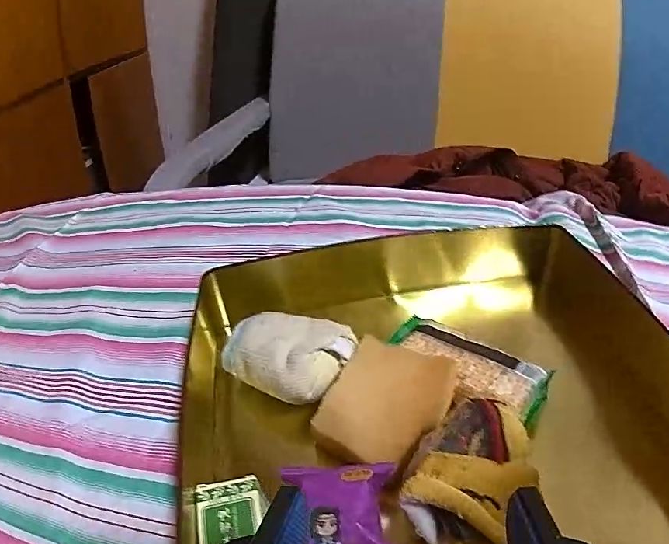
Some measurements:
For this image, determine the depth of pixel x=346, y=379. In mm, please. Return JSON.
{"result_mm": 250}
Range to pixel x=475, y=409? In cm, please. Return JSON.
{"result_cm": 19.4}
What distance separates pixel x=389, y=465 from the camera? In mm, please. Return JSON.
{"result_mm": 204}
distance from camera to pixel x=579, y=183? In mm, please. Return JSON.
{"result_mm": 787}
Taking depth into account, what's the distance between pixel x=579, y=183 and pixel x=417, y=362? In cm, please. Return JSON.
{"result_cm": 69.8}
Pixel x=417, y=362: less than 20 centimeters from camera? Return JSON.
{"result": false}
